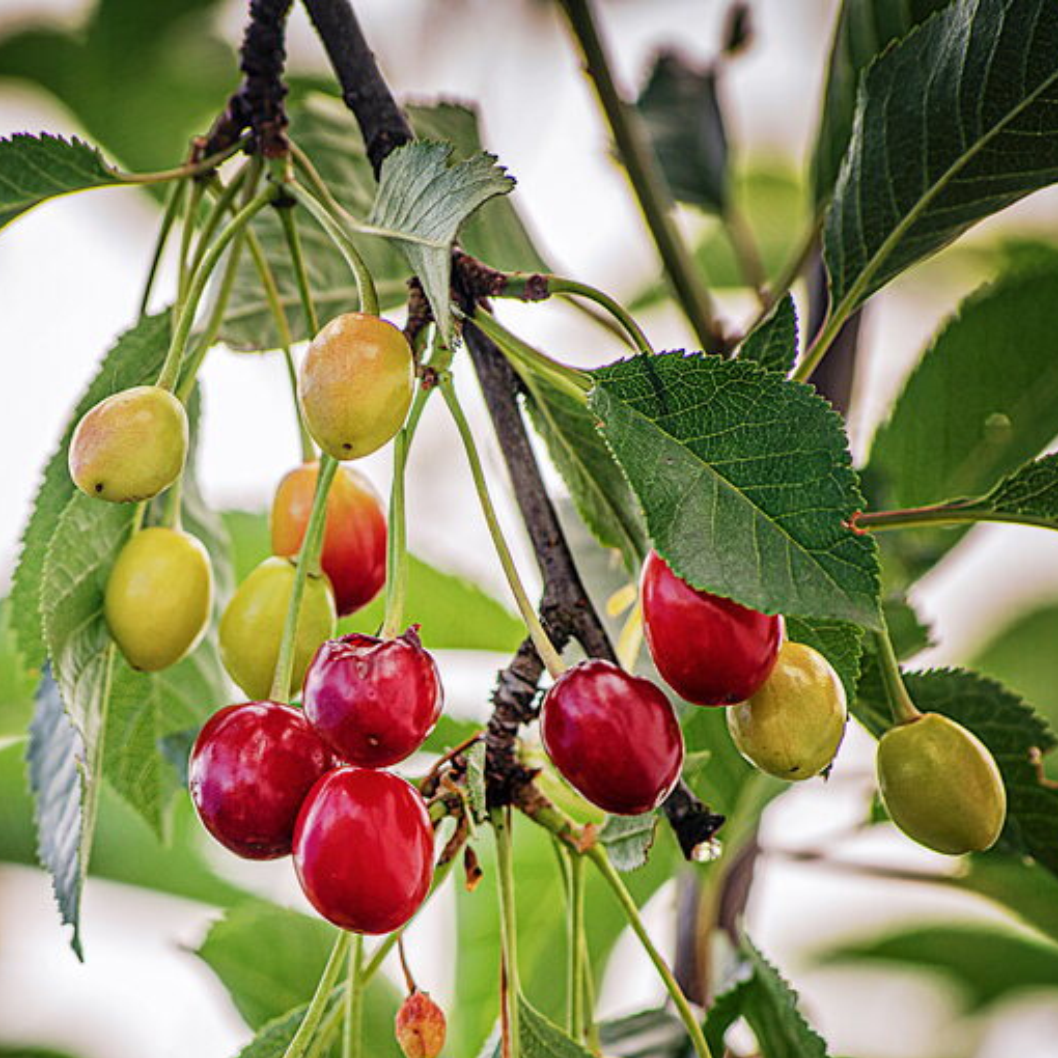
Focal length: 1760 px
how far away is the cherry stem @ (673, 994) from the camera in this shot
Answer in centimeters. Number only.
19.7

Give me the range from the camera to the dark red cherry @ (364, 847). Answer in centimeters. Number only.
16.8

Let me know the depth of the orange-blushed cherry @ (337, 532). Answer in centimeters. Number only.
20.6

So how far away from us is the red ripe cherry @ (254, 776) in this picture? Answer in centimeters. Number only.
17.7

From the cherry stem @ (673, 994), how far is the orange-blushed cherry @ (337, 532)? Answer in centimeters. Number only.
6.6

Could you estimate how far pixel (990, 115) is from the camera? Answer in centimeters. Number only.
17.6

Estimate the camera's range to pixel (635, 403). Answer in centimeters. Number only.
16.3

